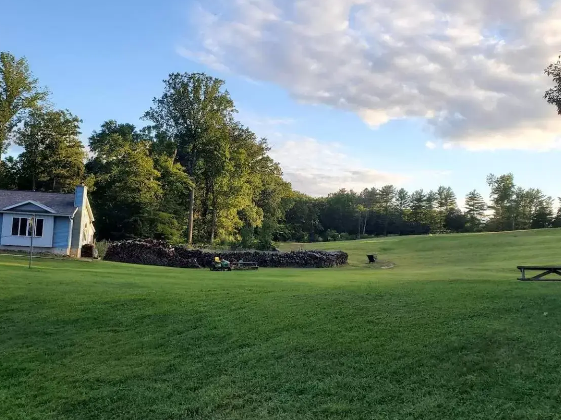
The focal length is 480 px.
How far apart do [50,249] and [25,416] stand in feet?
96.0

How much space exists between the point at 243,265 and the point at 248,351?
20636 millimetres

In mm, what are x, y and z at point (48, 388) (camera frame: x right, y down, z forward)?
(-3029, 2334, 6214)

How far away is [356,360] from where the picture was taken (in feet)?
20.7

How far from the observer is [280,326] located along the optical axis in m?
8.13

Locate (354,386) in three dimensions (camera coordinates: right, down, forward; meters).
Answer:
(0.84, 2.03, 5.56)

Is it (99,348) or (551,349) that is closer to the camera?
(551,349)

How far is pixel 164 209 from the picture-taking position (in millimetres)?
45308

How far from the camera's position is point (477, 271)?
2246cm

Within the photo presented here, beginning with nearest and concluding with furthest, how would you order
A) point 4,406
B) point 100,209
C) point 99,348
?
point 4,406
point 99,348
point 100,209

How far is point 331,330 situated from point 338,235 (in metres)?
67.2

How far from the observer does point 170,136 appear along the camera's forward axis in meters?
48.4

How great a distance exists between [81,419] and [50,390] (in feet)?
3.57

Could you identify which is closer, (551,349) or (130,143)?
(551,349)

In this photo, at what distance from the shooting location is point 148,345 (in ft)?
25.0

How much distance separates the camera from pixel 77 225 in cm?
3311

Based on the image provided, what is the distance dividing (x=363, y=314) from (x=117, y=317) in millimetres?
4719

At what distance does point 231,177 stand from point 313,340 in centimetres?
4139

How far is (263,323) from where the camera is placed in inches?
329

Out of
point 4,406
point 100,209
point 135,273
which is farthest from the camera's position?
point 100,209

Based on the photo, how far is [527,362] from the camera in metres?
5.87

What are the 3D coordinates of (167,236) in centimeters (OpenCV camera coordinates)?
(-1014, 242, 4278)

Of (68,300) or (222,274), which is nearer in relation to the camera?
(68,300)
